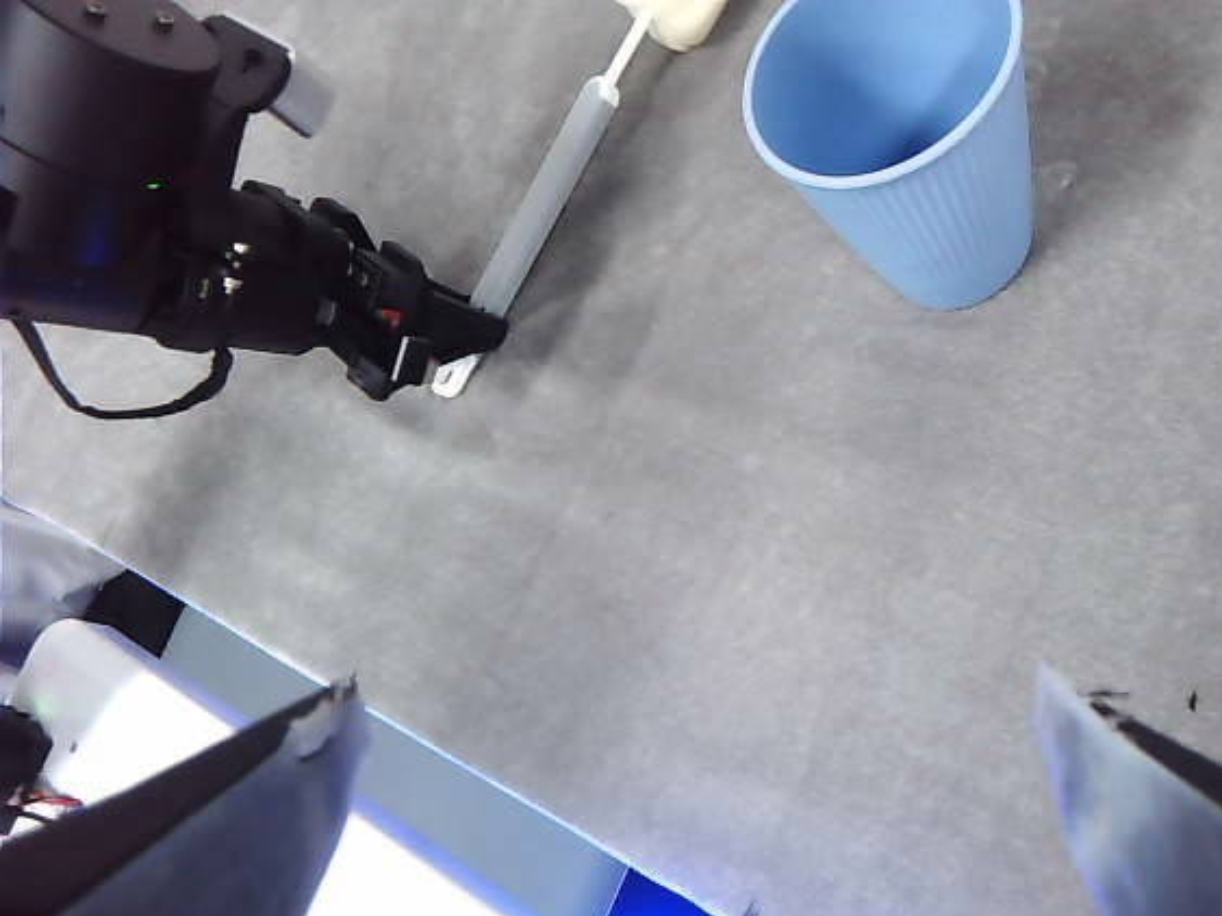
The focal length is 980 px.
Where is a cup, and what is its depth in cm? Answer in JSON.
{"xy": [901, 142], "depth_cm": 36.2}
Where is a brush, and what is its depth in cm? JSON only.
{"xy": [543, 207], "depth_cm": 46.3}
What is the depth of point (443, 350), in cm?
43.3
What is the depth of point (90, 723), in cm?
52.4
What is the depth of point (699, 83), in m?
0.457
